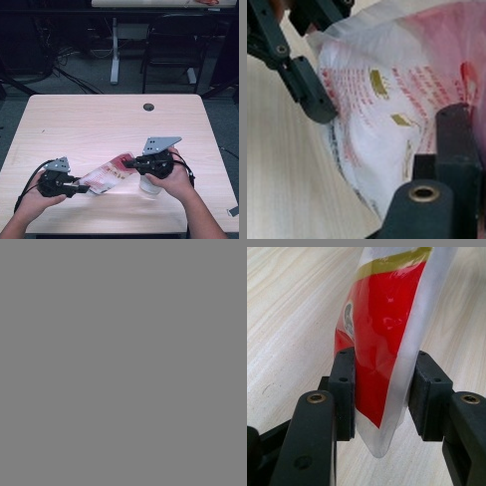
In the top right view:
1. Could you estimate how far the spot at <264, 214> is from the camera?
29.8 cm
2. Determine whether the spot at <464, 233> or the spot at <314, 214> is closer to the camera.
the spot at <464, 233>
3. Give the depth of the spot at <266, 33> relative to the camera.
21.8 cm
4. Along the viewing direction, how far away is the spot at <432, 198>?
6.9 cm
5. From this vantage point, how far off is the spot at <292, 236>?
28.1 cm
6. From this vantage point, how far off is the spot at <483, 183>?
8.2 cm
